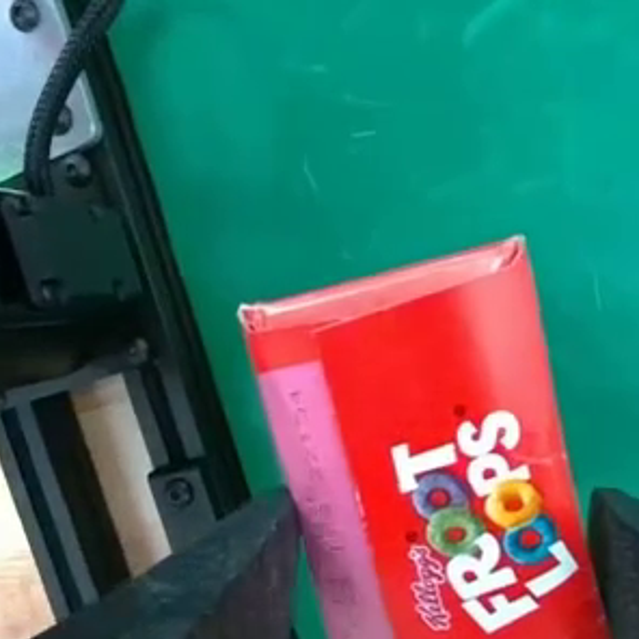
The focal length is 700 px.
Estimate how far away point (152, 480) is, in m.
0.217
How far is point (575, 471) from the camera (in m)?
0.215
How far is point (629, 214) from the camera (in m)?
0.199
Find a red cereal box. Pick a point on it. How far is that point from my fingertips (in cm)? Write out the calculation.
Where the fingertips would meet: pixel (446, 518), depth ≈ 11.0 cm
Red cereal box: pixel (402, 355), depth ≈ 9.2 cm
Ahead = object depth - fingertip depth = 9.2 - 11.0 = -1.8 cm
Right of the fingertips ≈ -0.7 cm
Down from the fingertips ≈ -2.4 cm
Distance = sqrt(ahead^2 + right^2 + down^2) = sqrt((-1.8)^2 + (-0.7)^2 + (-2.4)^2) = 3.1 cm
